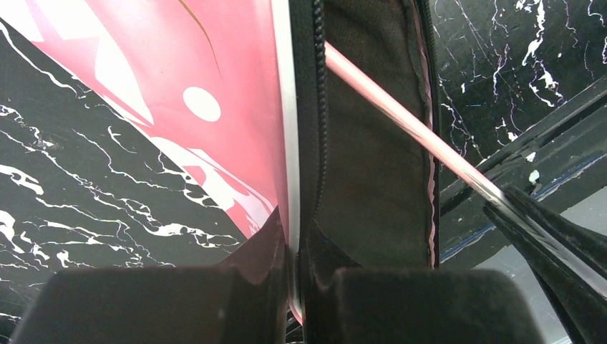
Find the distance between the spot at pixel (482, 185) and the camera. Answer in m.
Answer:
0.132 metres
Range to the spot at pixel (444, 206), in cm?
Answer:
34.5 centimetres
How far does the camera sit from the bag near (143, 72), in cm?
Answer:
21.0 centimetres
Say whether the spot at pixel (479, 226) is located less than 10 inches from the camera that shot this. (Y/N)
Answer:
N
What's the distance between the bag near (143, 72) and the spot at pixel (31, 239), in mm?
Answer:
196 millimetres
